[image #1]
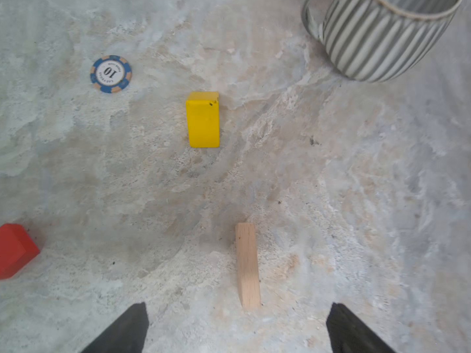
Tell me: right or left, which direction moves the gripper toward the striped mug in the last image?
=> right
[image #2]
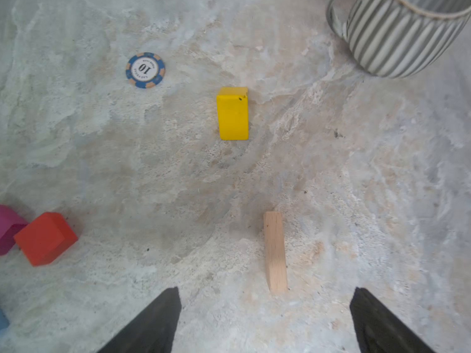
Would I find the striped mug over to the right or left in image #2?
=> right
